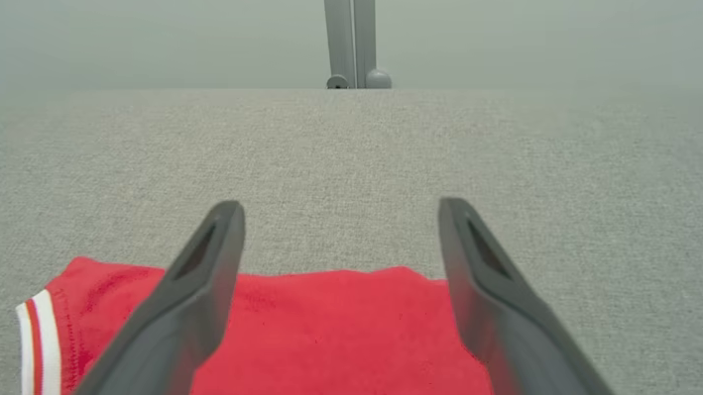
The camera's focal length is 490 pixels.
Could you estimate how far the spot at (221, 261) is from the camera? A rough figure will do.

approx. 9 centimeters

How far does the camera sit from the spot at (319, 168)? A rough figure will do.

approx. 35 centimeters

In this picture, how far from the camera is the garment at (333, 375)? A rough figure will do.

approx. 22 centimeters

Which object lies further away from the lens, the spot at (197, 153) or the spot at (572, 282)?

the spot at (197, 153)

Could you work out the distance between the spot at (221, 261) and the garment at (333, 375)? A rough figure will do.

approx. 15 centimeters

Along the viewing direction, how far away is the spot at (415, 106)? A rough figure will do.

approx. 41 centimeters

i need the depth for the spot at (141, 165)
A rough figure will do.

approx. 36 centimeters

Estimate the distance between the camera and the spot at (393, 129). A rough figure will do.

approx. 39 centimeters

